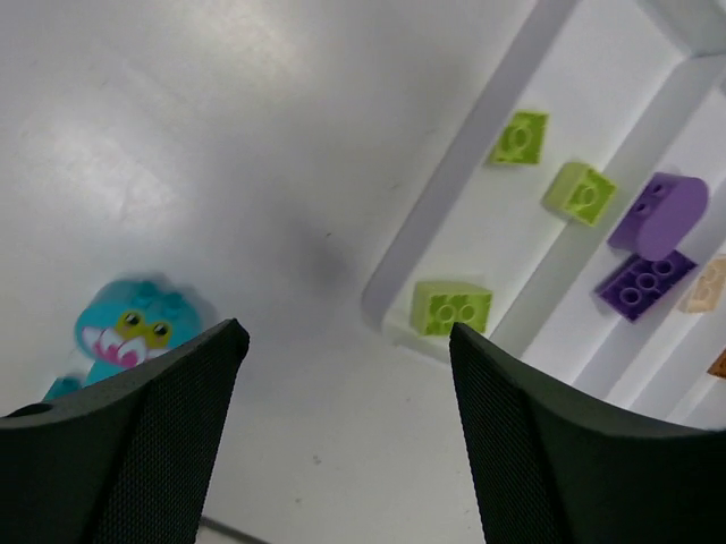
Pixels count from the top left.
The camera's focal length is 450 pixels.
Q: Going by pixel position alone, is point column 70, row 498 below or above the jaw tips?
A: In the frame, point column 70, row 498 is below the jaw tips.
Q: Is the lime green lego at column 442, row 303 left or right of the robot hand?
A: Going by the photo, right.
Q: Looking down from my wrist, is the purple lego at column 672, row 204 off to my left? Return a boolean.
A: false
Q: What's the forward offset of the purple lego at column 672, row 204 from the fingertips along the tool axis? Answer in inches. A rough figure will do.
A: 6 in forward.
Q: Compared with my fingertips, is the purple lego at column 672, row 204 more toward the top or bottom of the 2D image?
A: The purple lego at column 672, row 204 is nearer the top of the 2D image than the fingertips.
